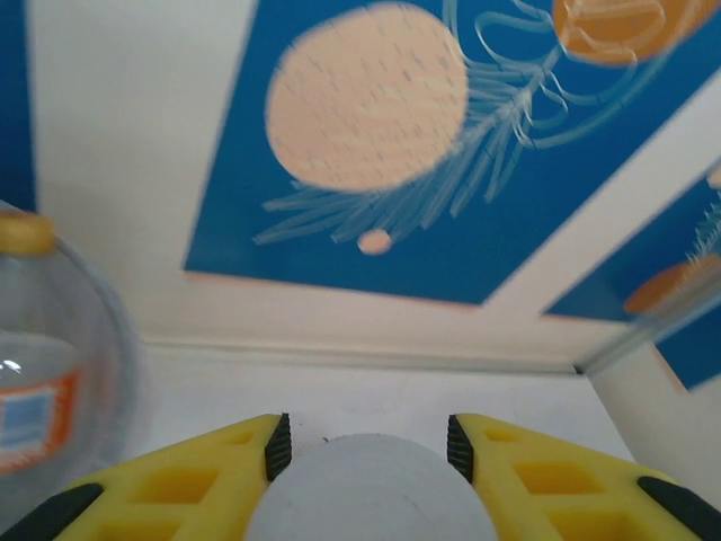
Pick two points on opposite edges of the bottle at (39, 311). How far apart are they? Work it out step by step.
True size ≈ 13.8 cm
Edge pixels: (39, 216), (39, 461)
Size in pixels = 461 − 216 = 245 px
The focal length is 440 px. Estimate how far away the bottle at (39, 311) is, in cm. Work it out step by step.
Depth = focal length × true size / size in pixels = 440 × 13.8 / 245 = 24.8 cm
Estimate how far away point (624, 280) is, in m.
0.689
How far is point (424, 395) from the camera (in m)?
0.664
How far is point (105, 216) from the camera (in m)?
0.392
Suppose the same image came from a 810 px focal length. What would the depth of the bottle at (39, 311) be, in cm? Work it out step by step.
Depth = focal length × true size / size in pixels = 810 × 13.8 / 245 = 45.6 cm
